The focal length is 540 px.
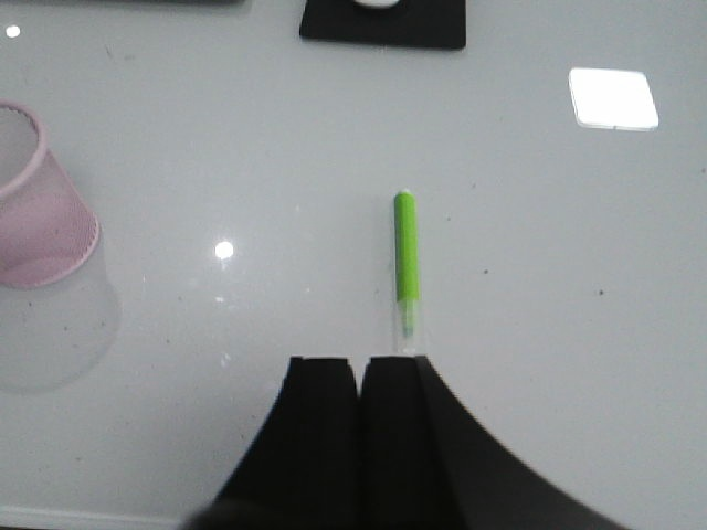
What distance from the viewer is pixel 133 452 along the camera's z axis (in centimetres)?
33.0

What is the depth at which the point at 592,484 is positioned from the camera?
0.326 meters

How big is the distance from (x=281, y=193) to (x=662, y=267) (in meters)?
0.294

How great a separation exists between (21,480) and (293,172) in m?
0.278

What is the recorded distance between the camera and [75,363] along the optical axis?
0.358 meters

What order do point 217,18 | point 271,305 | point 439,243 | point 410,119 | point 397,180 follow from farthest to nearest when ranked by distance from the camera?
point 217,18
point 410,119
point 397,180
point 439,243
point 271,305

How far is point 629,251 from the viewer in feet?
1.355

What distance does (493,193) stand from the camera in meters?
0.440

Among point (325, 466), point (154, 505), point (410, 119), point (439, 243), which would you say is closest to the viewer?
point (325, 466)

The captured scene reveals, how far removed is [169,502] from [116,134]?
0.986ft

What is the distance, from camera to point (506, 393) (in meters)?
0.353

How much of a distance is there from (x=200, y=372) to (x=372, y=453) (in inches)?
11.42

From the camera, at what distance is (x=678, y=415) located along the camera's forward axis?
0.348 m

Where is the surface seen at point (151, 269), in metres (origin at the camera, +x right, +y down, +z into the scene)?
(-0.143, 0.013, 0.396)

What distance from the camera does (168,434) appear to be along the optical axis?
1.102ft

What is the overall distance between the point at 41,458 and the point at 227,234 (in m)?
0.185

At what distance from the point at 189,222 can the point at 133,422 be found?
151 millimetres

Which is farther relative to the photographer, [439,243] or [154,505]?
[439,243]

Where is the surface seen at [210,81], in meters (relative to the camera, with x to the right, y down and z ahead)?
(-0.128, -0.157, 0.501)

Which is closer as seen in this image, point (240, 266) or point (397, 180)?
point (240, 266)

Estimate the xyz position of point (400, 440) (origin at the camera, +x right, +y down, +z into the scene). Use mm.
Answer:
(8, 31, 90)

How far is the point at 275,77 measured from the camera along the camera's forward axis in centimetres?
50.6

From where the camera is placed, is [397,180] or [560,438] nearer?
[560,438]
